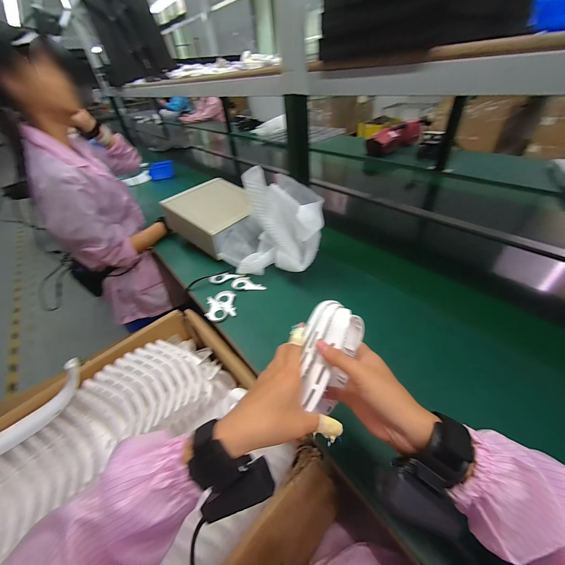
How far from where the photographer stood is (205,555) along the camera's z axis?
0.319m

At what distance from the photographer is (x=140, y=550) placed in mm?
209

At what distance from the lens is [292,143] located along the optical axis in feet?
1.980

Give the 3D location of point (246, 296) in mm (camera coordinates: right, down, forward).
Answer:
(-93, 35, 650)

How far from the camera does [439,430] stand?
0.230 meters

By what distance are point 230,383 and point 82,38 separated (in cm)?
217.7

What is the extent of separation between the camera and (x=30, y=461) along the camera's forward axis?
1.322 feet

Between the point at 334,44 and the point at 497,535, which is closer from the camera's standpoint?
the point at 497,535

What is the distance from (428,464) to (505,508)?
0.184 feet

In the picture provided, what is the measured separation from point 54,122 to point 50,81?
4.06 inches

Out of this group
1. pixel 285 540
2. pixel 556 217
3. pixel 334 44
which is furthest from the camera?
pixel 556 217

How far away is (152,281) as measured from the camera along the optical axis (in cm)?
100.7

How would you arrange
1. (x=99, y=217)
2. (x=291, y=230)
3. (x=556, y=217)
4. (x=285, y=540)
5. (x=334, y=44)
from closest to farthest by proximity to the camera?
(x=285, y=540), (x=334, y=44), (x=291, y=230), (x=99, y=217), (x=556, y=217)

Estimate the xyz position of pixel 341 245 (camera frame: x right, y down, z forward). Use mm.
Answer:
(177, -109, 746)

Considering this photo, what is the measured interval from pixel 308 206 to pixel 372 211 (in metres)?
1.019

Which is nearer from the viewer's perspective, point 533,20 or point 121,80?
point 533,20

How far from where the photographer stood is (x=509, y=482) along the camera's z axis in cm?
21.1

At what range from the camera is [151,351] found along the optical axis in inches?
21.11

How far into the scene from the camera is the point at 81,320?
4.145 feet

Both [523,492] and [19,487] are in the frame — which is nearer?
[523,492]

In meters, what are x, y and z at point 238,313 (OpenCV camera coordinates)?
(-0.109, 0.076, 0.612)

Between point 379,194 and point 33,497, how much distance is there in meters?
1.812

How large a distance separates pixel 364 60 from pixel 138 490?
2.340ft
